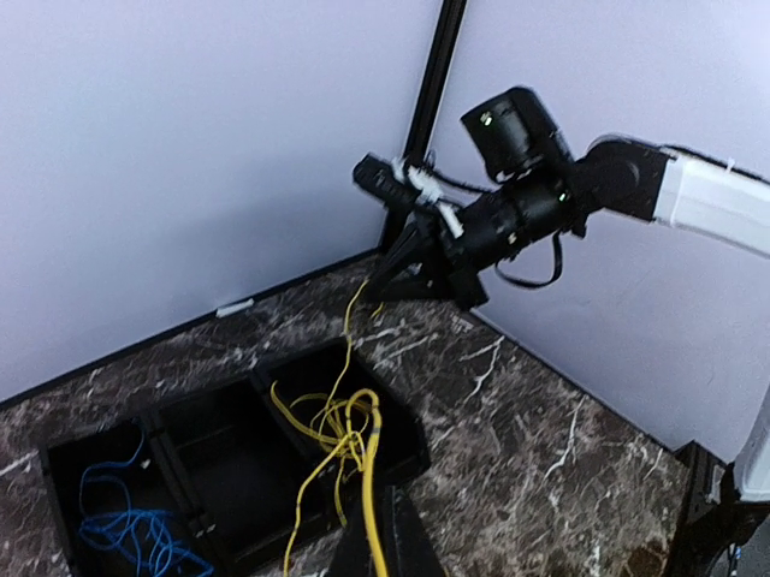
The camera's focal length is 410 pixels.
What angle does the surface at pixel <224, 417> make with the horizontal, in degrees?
88

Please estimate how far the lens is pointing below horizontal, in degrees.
34

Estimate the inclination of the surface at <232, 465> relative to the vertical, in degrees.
90

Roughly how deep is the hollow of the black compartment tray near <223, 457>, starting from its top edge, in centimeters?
7.8

